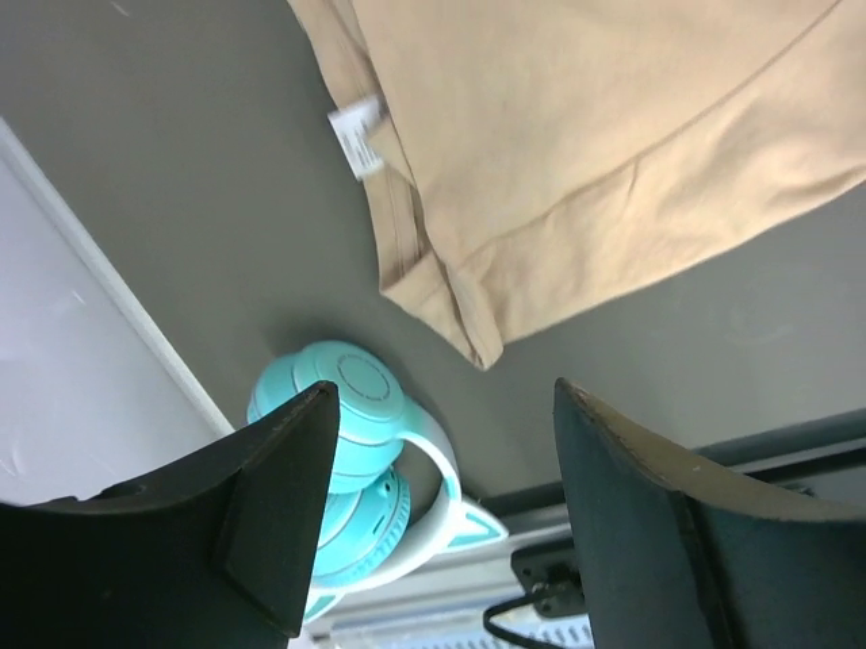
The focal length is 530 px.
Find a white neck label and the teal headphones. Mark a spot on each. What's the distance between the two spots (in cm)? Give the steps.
White neck label: pixel (359, 134), depth: about 24.3 cm
Teal headphones: pixel (359, 446), depth: about 26.7 cm
Offset in the image plane: about 14.9 cm
Depth offset = 26.7 - 24.3 = 2.4 cm
Straight-line distance = sqrt(offset in the image plane^2 + depth offset^2) = sqrt(14.9^2 + 2.4^2) = 15.1 cm
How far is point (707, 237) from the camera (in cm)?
25.2
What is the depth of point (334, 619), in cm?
45.2
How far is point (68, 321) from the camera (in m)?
0.356
